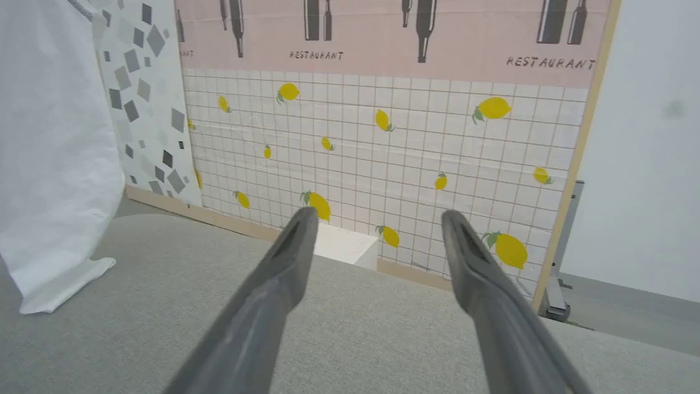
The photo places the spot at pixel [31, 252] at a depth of 33.8 centimetres.
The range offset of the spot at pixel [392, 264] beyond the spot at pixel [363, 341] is 67.3 centimetres.
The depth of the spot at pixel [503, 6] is 64.4 centimetres.
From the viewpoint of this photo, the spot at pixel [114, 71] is 130.1 centimetres away.
